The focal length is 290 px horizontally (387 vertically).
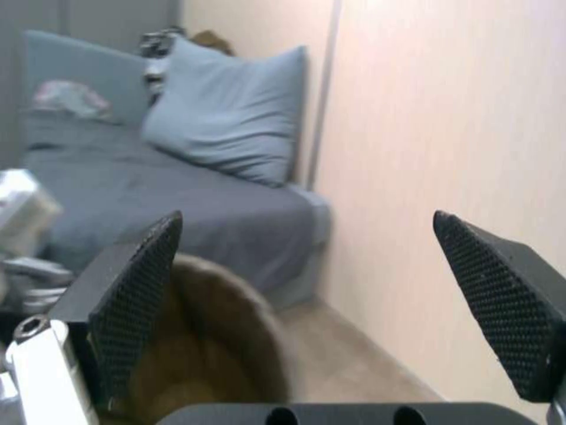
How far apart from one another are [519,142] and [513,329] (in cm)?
71.3

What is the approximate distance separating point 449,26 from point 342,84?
32.5 cm

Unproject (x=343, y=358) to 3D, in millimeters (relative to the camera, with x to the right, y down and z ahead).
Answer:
(178, 324, 866)

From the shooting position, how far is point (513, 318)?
81 millimetres

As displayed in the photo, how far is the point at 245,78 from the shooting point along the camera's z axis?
1.10 meters

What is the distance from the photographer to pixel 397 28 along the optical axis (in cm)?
79.1

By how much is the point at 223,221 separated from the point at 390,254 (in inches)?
20.01

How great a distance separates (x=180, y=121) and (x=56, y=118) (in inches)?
22.08

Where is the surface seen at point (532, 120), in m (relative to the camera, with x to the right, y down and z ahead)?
(0.520, -0.148, 0.601)

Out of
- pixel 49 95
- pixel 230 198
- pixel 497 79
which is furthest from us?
pixel 49 95

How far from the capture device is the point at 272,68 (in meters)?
1.06

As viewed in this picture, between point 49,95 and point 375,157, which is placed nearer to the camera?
point 375,157

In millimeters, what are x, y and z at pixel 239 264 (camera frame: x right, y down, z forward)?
(-114, 94, 732)

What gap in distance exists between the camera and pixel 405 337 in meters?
0.86

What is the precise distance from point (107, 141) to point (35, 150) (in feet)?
0.88

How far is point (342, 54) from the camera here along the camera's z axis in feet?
3.06

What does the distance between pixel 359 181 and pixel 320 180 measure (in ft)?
0.54

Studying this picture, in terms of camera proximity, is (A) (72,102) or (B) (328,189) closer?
(B) (328,189)

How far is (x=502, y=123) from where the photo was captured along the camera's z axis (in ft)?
2.09

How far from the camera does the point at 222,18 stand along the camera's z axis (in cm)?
141.8

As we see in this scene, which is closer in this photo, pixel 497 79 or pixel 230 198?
pixel 497 79

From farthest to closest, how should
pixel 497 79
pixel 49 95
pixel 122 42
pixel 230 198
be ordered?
1. pixel 122 42
2. pixel 49 95
3. pixel 230 198
4. pixel 497 79

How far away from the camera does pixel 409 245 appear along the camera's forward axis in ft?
2.72
